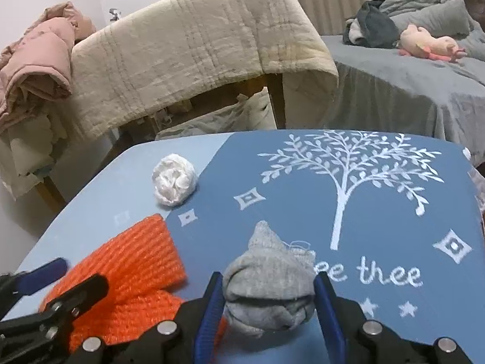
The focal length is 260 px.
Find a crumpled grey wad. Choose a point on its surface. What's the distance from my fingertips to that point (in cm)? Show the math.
Where the fingertips would meet: pixel (272, 287), depth ≈ 12.9 cm
Crumpled grey wad: pixel (269, 294), depth ≈ 11.1 cm
Forward = object depth - fingertip depth = 11.1 - 12.9 = -1.8 cm
Right of the fingertips ≈ -0.1 cm
Down from the fingertips ≈ -0.2 cm
Straight-line distance = √(forward² + right² + down²) = √((-1.8)² + (-0.1)² + (-0.2)²) = 1.8 cm
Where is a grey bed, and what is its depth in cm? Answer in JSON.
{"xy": [438, 83], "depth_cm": 56.8}
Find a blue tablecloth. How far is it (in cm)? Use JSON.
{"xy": [396, 243], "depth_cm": 17.8}
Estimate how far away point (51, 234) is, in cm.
30.4
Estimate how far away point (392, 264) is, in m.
0.167
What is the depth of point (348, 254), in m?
0.183
